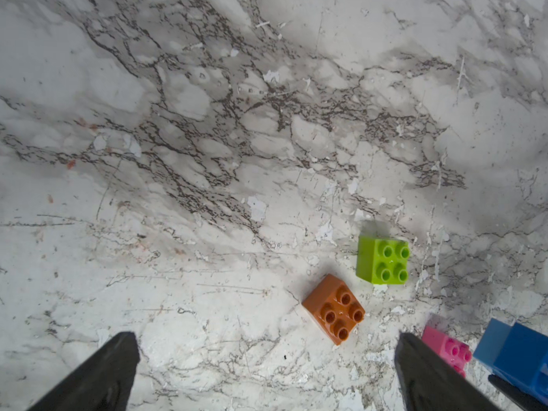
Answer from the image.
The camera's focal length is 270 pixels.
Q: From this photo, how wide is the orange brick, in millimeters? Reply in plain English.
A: It's about 32 mm across.
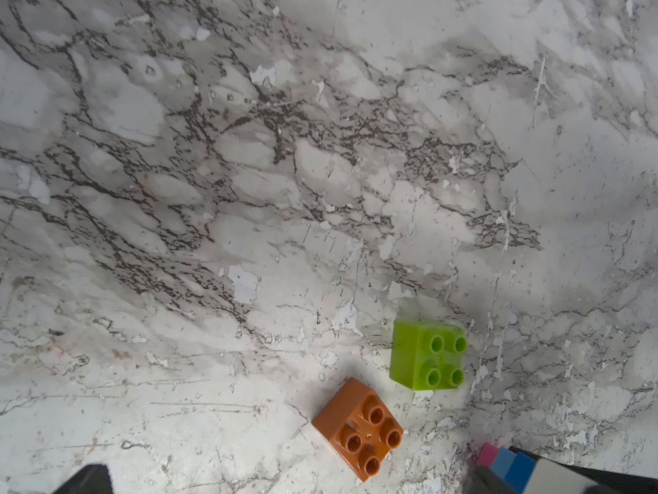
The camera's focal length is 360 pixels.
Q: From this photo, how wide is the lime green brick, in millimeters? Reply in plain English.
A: It's about 37 mm across.
